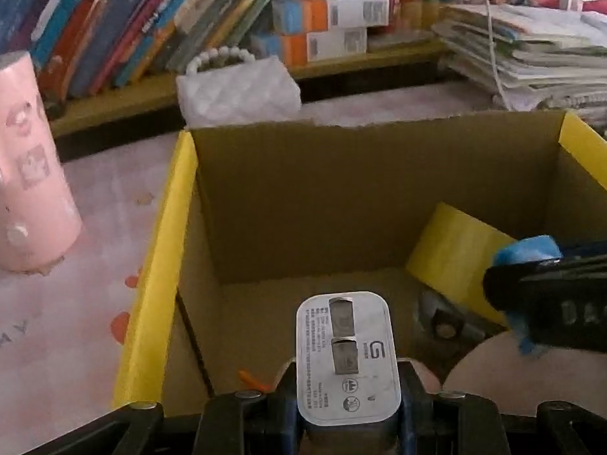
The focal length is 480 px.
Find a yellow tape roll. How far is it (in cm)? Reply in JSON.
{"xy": [455, 250], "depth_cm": 24.3}
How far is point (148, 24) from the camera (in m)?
0.50
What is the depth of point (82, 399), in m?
0.25
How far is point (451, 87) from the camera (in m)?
0.62
